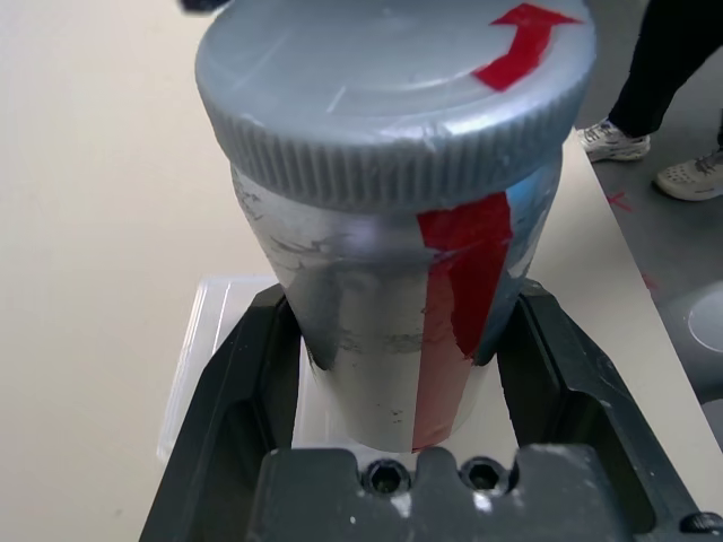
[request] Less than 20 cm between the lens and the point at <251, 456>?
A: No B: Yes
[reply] B: Yes
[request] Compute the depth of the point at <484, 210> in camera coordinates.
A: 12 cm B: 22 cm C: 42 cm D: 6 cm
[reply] D: 6 cm
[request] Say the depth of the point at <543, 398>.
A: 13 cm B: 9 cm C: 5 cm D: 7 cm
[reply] B: 9 cm
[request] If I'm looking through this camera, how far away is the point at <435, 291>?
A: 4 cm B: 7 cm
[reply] B: 7 cm
